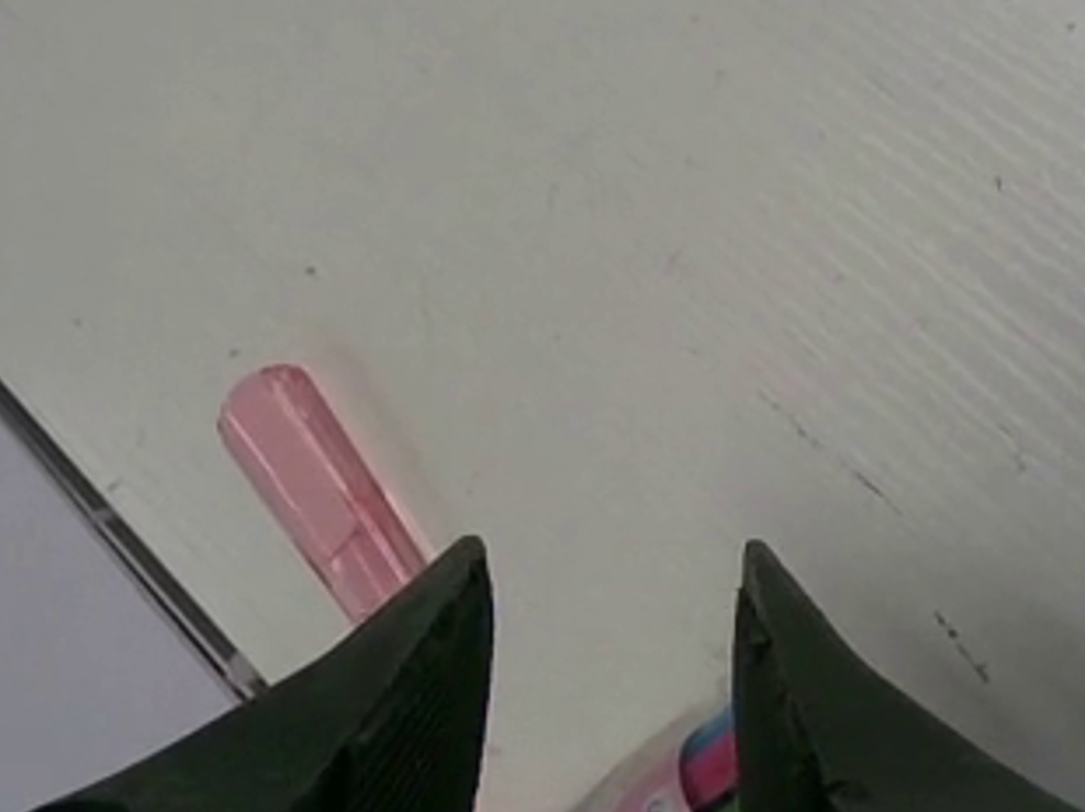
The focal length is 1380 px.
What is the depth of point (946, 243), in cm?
25.8
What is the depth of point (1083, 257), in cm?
24.6
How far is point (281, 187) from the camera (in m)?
0.337
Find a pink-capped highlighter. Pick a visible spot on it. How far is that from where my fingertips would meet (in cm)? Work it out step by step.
Where the fingertips would meet: at (611, 572), depth: about 14.9 cm
Pink-capped highlighter: at (285, 435), depth: about 33.4 cm
Ahead = object depth - fingertip depth = 33.4 - 14.9 = 18.5 cm
Right of the fingertips: about -8.8 cm
Down from the fingertips: about -1.3 cm
Straight-line distance = sqrt(ahead^2 + right^2 + down^2) = sqrt(18.5^2 + (-8.8)^2 + (-1.3)^2) = 20.5 cm
